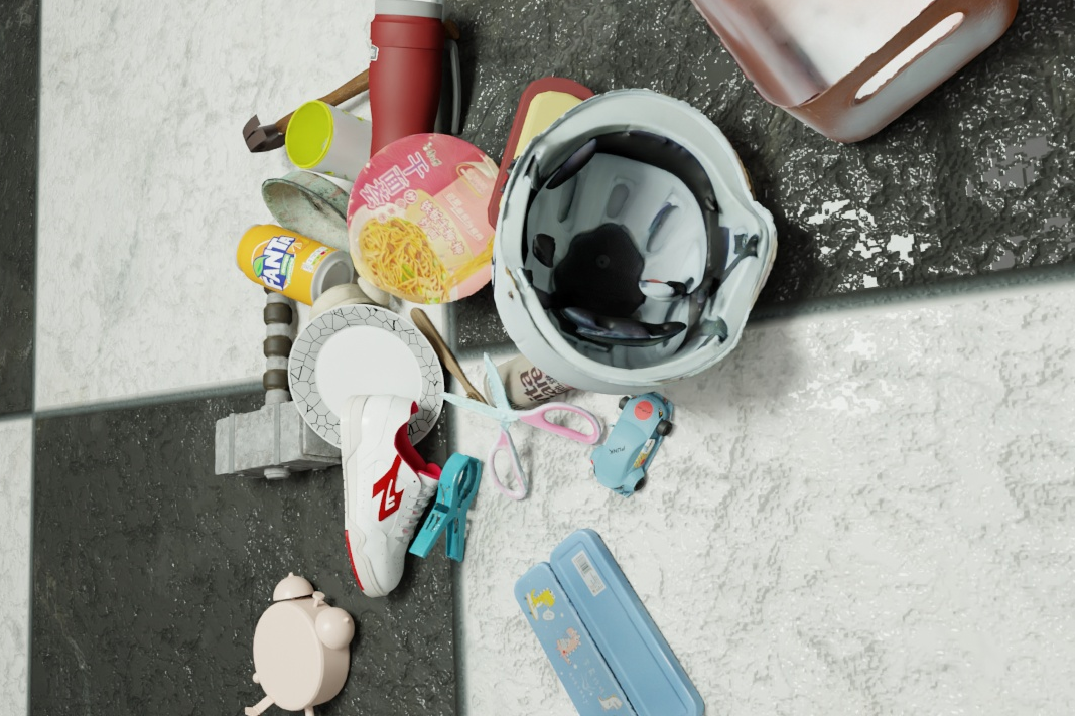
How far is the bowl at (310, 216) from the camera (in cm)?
113.8
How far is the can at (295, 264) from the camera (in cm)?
115.9
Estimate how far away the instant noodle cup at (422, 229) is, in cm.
100.5
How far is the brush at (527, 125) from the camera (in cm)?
94.8
